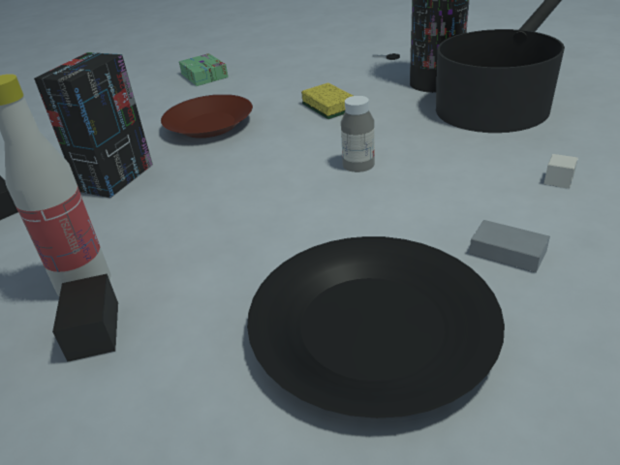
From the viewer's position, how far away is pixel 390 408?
41.3 cm

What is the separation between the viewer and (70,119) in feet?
2.216

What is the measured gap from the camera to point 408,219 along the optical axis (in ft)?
2.099

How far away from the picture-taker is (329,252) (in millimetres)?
573

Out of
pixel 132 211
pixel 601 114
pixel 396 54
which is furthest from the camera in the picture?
pixel 396 54

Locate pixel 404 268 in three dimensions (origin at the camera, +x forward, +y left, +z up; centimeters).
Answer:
(55.5, -9.4, -3.6)

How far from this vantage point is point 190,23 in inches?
56.89

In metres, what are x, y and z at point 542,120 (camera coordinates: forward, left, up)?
(0.802, -0.331, 0.160)

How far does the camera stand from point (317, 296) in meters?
0.539

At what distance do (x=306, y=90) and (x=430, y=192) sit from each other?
1.124ft

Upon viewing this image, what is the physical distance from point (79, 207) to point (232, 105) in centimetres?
45.3

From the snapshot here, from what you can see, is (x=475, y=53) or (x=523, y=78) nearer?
(x=523, y=78)

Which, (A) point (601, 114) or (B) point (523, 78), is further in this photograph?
(A) point (601, 114)

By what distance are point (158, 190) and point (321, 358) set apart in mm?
383

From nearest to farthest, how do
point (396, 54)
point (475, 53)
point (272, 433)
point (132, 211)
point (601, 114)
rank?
point (272, 433)
point (132, 211)
point (601, 114)
point (475, 53)
point (396, 54)

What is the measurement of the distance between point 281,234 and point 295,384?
23.1 centimetres

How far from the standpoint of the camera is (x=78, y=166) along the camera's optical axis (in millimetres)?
722

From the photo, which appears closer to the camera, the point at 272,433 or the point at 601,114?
the point at 272,433

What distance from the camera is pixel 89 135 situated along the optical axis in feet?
2.228

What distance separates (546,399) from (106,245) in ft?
1.610

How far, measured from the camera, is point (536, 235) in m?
0.565

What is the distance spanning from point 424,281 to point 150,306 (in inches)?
10.88

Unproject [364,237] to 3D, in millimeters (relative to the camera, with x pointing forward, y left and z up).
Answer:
(582, -58, -6)
